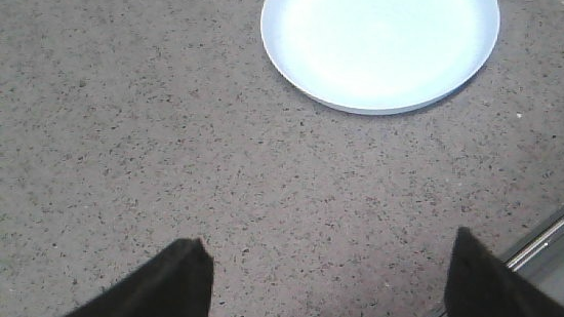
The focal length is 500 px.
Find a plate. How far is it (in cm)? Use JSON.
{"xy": [376, 26], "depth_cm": 40.7}
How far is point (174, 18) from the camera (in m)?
0.43
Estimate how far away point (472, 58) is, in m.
0.38
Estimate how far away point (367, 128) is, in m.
0.36
